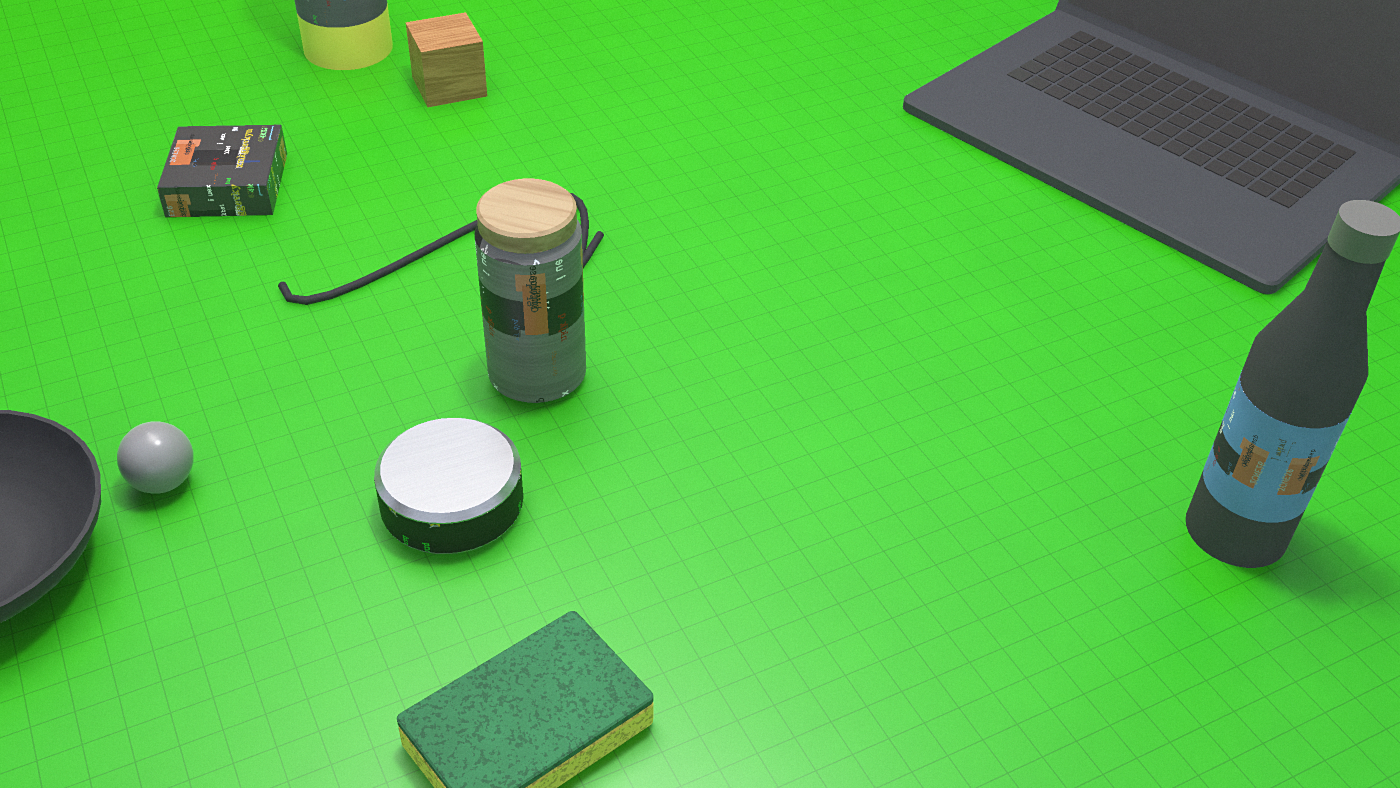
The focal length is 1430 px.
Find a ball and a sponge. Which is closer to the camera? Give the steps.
Ball: at (155, 457), depth ≈ 82.7 cm
Sponge: at (529, 713), depth ≈ 72.0 cm
Compare the depths: 72.0 < 82.7
Closer to the camera: sponge
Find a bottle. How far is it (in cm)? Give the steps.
Location: (1293, 398)
Endpoints: (1247, 357), (1353, 406)
Size in pixels = √((1353 − 1247)² + (406 − 357)²) = 117 px
Actual size ≈ 5.9 cm
Distance = focal length × actual size ÷ size in pixels = 1430 × 5.9 ÷ 117 = 72.1 cm
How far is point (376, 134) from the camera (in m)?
1.143
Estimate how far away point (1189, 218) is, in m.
1.071
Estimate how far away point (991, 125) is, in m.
1.158
